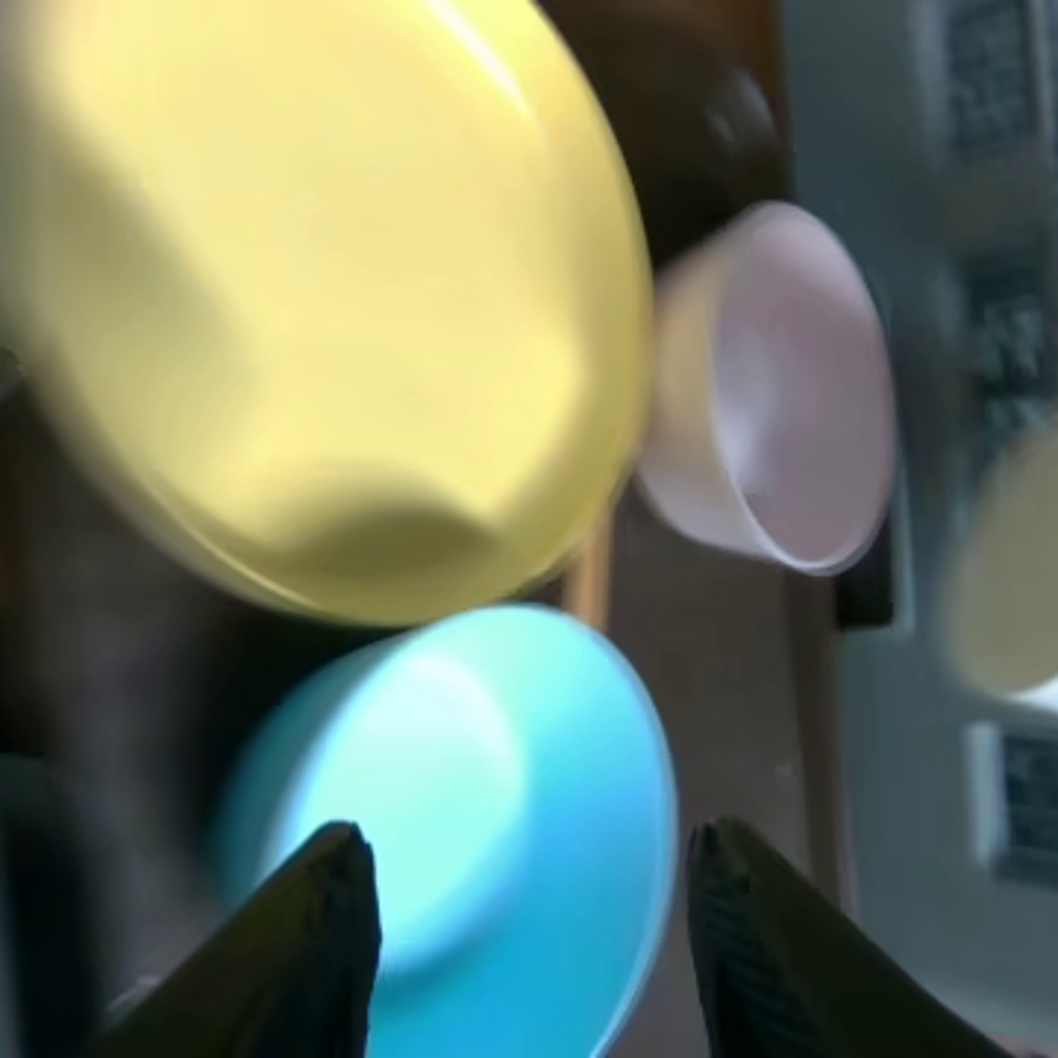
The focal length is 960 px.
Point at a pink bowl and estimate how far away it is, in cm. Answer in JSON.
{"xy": [768, 383], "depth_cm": 37.1}
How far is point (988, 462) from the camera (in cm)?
37.3
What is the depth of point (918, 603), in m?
0.393
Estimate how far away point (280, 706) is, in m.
0.227
